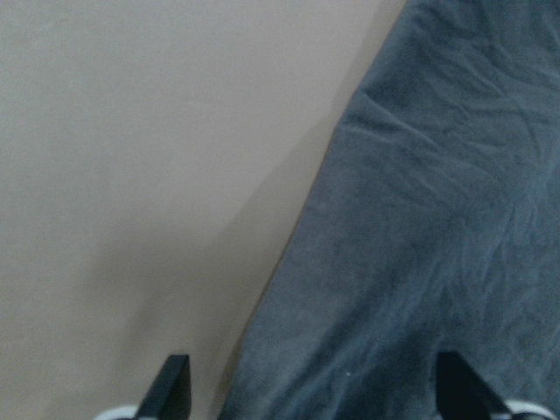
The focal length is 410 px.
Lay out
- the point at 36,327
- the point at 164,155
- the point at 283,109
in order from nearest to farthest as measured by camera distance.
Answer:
the point at 36,327, the point at 164,155, the point at 283,109

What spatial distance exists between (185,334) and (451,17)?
0.640 feet

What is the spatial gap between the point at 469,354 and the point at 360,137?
0.124 metres

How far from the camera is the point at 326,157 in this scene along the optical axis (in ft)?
0.576

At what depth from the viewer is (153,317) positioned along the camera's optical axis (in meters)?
0.139

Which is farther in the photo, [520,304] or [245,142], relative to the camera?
[520,304]

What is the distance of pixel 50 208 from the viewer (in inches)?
4.96

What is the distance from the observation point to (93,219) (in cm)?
13.2

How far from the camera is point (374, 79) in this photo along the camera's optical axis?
0.188 metres

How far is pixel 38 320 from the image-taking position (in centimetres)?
12.3

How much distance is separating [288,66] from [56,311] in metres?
0.124

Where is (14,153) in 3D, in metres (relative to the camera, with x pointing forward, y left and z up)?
(0.122, 0.080, 0.018)

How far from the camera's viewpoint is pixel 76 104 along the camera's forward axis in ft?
0.431

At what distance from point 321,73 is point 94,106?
9.3 centimetres

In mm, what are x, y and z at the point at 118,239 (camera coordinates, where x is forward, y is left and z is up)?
(135, 54, -9)

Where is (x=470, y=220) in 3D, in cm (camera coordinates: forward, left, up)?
(20.8, -9.7, -0.4)

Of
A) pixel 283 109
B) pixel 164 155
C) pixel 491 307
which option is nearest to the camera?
pixel 164 155

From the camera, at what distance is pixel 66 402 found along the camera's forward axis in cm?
12.6

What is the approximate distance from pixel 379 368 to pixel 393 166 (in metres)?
0.092

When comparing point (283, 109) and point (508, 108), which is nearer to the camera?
point (283, 109)

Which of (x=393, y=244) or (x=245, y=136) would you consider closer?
(x=245, y=136)

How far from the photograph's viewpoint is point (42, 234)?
0.409 feet

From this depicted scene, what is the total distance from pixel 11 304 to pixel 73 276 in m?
0.018
